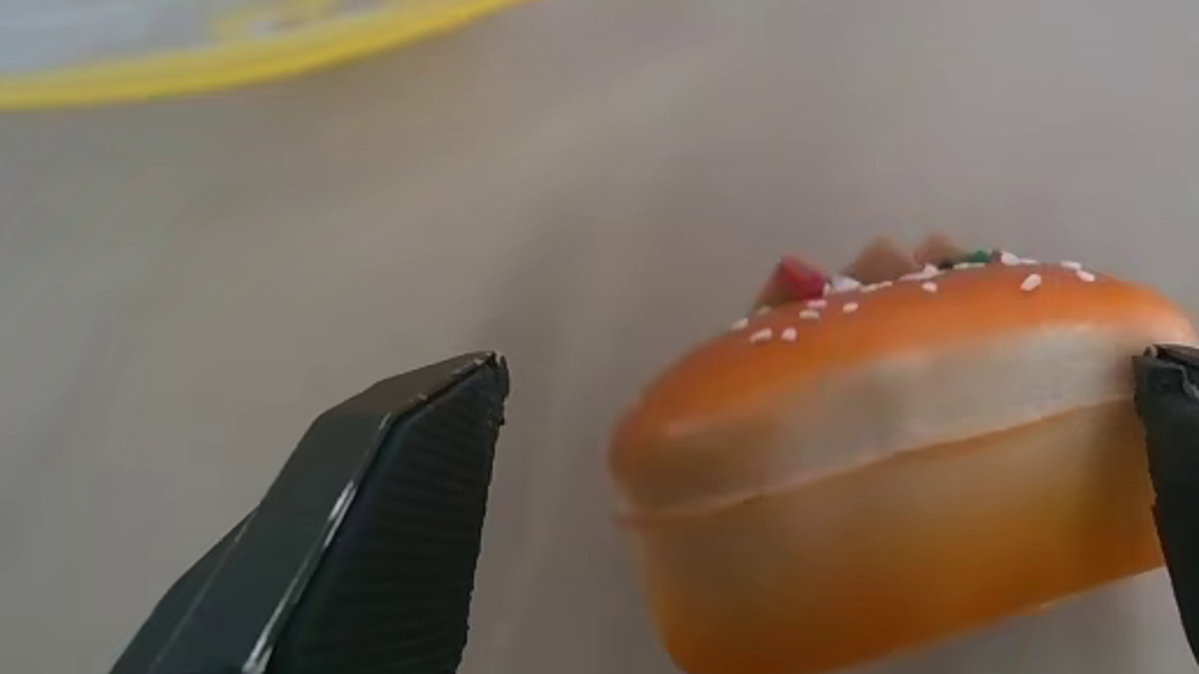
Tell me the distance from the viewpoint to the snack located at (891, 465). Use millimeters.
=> 88 millimeters
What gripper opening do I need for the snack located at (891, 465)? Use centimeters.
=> 3.7 centimeters
